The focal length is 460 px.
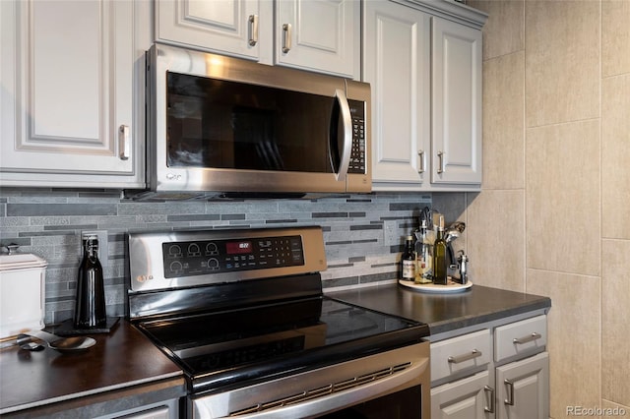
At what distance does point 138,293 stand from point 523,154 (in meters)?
1.64

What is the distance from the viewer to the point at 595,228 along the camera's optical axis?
1.75m

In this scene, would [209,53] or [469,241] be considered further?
[469,241]

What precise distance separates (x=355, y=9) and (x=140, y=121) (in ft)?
2.98

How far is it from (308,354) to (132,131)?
2.58 feet

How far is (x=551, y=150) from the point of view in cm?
189

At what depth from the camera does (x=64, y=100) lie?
47.4 inches

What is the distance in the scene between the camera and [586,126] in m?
1.77

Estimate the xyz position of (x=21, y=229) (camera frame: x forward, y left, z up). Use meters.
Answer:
(1.39, 0.89, -0.06)

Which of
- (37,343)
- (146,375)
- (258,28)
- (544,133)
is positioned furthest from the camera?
(544,133)

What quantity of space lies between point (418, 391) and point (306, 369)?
441 mm

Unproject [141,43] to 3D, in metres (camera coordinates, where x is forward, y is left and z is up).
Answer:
(1.31, 0.49, 0.47)

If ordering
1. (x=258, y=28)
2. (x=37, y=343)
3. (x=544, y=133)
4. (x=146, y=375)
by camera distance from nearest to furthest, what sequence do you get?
(x=146, y=375), (x=37, y=343), (x=258, y=28), (x=544, y=133)

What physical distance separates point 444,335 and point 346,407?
0.47m

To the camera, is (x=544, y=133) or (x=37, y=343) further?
(x=544, y=133)

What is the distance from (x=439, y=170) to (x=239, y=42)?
3.26 ft

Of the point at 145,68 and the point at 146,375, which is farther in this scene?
the point at 145,68

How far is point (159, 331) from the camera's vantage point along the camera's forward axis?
138 centimetres

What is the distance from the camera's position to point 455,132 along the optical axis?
6.60 ft

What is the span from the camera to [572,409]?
1829 mm

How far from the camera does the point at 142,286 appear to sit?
1.50m

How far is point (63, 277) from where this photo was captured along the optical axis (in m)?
1.45

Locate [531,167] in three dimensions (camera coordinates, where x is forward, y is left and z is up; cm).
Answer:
(196, -92, 18)
